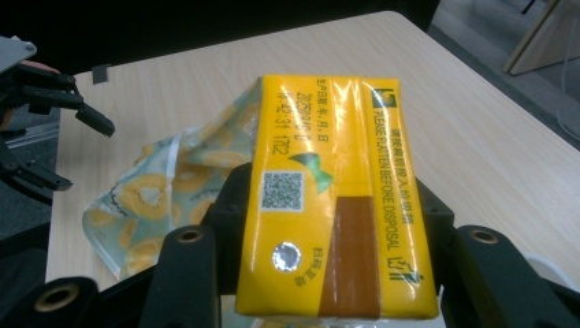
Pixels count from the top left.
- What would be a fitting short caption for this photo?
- Yellow drink carton at a robot gripper
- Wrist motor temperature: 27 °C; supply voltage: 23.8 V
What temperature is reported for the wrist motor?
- The wrist motor temperature is 27 °C.
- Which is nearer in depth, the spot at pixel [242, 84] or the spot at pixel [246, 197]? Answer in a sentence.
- Looking at the spot at pixel [242, 84] and the spot at pixel [246, 197], what sits nearer the lens is the spot at pixel [246, 197].
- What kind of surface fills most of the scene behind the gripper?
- It is a light wood-look tabletop.
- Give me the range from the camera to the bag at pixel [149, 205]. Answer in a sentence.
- The bag at pixel [149, 205] is at a depth of 247mm.
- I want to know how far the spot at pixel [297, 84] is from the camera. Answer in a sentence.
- The spot at pixel [297, 84] is at a depth of 89mm.
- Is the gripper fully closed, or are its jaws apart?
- Jaws apart, around an item
